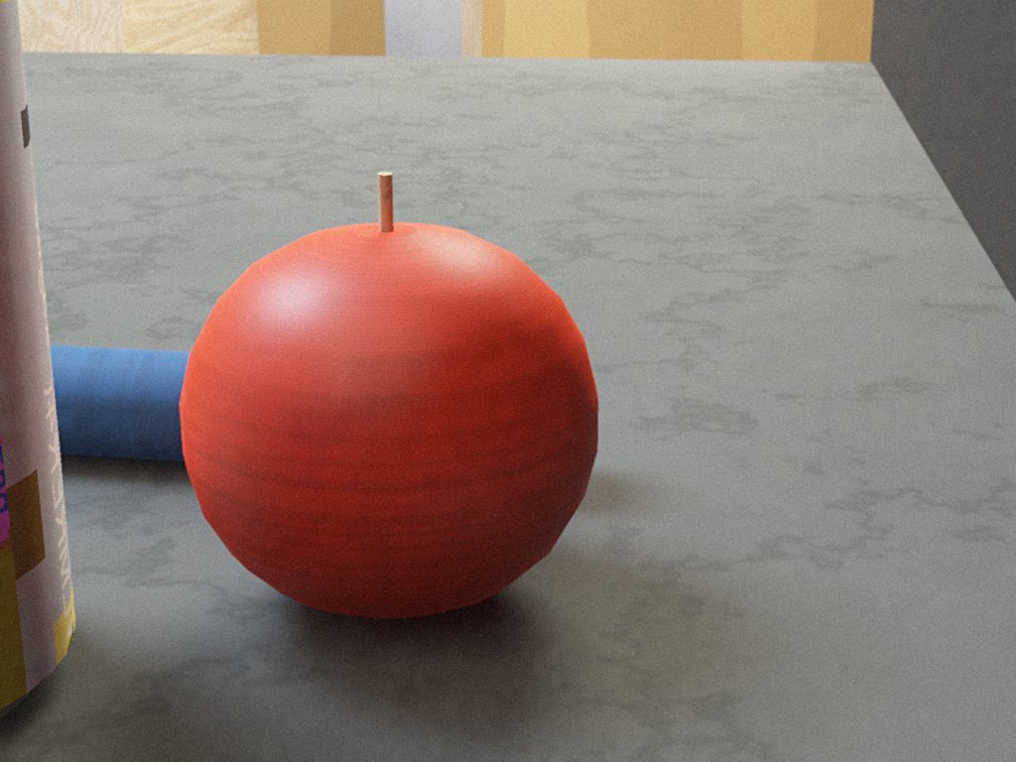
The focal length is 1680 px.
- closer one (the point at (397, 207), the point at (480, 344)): The point at (480, 344).
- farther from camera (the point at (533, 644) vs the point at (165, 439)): The point at (165, 439).
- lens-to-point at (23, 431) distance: 0.259 m.
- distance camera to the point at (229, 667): 0.288 m.
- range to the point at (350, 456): 0.268 m.
